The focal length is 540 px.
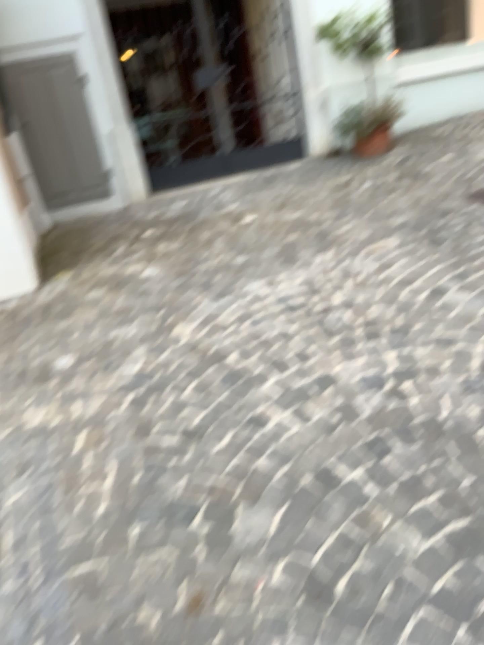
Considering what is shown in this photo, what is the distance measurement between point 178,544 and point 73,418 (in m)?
0.85

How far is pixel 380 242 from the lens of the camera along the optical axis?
3447mm

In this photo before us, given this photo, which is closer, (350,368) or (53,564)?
(53,564)

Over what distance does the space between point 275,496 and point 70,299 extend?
6.98ft

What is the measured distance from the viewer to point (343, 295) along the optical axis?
2879mm

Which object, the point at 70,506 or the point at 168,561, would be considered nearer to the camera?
the point at 168,561

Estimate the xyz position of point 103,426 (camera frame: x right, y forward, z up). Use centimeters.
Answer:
(-55, 219, -44)

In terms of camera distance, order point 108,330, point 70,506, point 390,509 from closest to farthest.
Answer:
point 390,509, point 70,506, point 108,330

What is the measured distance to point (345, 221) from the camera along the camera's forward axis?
392cm

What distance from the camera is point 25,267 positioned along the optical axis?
12.0 ft

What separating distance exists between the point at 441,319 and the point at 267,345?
801mm

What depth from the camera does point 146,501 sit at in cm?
180

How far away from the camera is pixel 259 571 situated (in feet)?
4.97

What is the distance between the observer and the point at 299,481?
180 cm

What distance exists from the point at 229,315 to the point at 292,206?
1.90 meters

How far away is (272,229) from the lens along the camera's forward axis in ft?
13.3

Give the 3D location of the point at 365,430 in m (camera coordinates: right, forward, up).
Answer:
(0.45, 1.95, -0.41)

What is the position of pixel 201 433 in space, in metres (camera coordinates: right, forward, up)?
(-0.15, 2.09, -0.45)

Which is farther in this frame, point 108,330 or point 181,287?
point 181,287

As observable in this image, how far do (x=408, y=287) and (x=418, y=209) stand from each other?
50.1 inches

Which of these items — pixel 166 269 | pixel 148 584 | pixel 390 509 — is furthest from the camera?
pixel 166 269

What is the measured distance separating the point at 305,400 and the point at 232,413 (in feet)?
0.97

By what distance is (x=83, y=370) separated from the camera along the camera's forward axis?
260 cm
